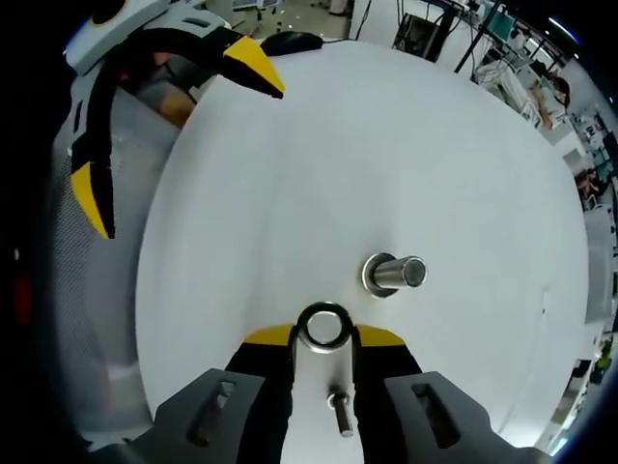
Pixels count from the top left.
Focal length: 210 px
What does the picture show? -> It shows a gripper holding a metal ring above a white table with metal pegs on it, with a second gripper nearby.
How far away does the table at x=386, y=144 sit from the point where this was shot? Write numbers in words. -> Twenty centimetres
Estimate the camera's range to point x=351, y=149. Write numbers in words. -> Nineteen centimetres
Range to the washer at x=322, y=326? Write numbers in words. -> Sixteen centimetres
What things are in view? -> A white table, a metal ring, an upright metal peg on a round base, a smaller metal peg, two black grippers with yellow tips, and a cluttered room behind.
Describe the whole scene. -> A gripper with yellow-tipped black fingers holds a metal ring over a white table with rounded edges. A thick metal peg and a smaller one stand on the table, and another yellow-tipped gripper is at the upper left. A cluttered room with equipment can be seen beyond the table.
How far away from the viewer does point x=427, y=123 sit? Write numbers in words. -> Twenty-one centimetres
